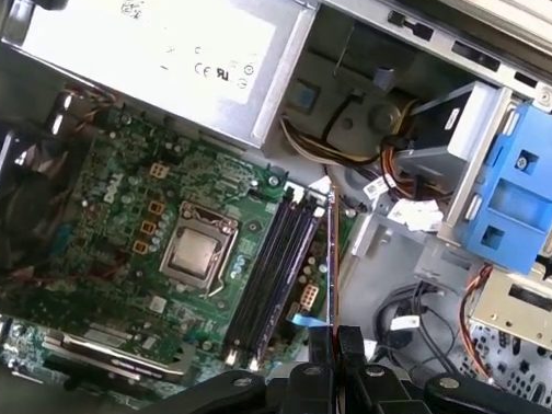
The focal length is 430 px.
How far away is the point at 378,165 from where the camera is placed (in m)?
0.372

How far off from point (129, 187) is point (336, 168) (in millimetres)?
178

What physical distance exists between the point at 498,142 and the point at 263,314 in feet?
0.773

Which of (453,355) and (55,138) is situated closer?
(55,138)

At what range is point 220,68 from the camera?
0.744 feet

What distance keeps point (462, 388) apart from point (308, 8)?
194 mm

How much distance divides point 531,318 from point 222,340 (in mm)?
249

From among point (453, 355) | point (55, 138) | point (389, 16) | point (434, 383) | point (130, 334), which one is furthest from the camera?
point (453, 355)

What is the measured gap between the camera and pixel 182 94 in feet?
0.747

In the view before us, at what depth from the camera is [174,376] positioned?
1.040ft

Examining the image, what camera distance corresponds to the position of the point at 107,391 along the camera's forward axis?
0.387m

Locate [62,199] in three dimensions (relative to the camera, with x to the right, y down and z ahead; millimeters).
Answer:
(-153, -5, 319)

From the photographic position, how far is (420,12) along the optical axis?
0.701 feet

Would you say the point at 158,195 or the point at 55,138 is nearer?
the point at 55,138

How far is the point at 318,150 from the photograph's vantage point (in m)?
0.368

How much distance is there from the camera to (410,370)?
395mm

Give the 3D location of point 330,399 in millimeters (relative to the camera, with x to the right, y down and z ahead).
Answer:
(13, 44, 97)

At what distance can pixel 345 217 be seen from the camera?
1.241 ft

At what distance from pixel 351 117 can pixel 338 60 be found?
0.049m

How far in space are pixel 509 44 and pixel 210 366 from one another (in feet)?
1.099

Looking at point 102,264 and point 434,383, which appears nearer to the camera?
point 434,383

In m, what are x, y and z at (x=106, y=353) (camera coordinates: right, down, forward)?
(-0.122, 0.105, 0.313)

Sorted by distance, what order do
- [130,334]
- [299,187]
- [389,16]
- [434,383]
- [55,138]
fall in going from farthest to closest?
[299,187] → [130,334] → [55,138] → [389,16] → [434,383]
